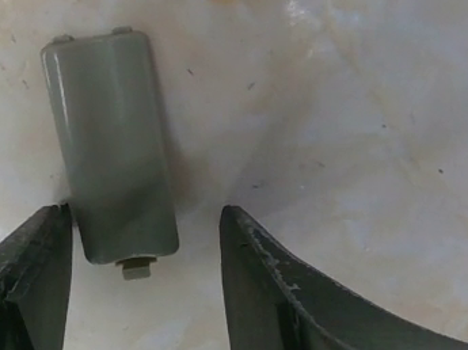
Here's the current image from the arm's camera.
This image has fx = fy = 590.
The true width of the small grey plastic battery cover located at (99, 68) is 0.023 metres.
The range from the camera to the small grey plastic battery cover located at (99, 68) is 0.129 metres.
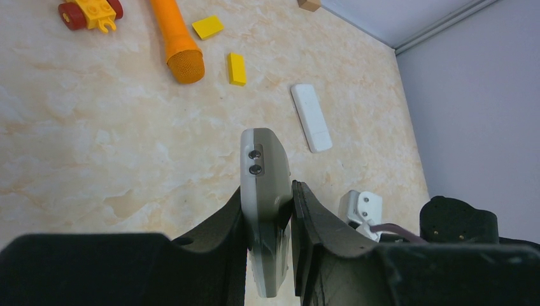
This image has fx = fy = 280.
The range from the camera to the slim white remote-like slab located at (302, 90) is 0.521 metres.
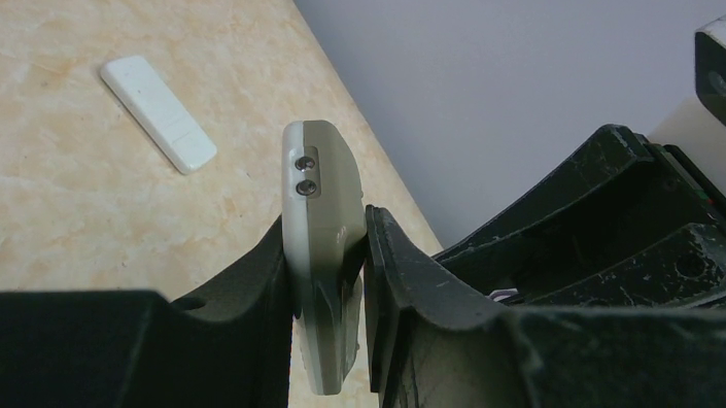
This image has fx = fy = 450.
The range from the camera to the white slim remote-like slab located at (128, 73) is 0.439 metres.
